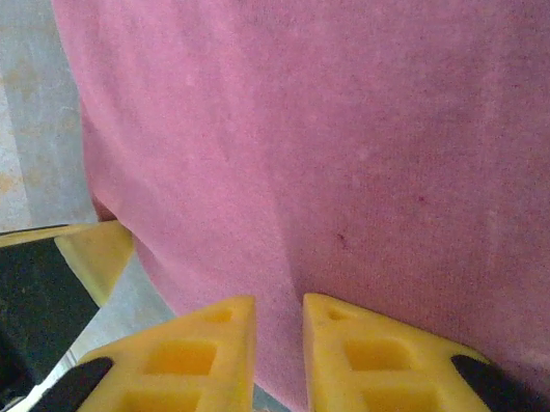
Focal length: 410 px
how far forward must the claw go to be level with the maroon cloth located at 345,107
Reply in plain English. Along the tool axis, the maroon cloth located at 345,107 sits beyond the tool tip by 0.01 m.
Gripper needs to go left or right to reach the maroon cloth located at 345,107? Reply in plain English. Compared with the jaws, the maroon cloth located at 345,107 is off to the right.
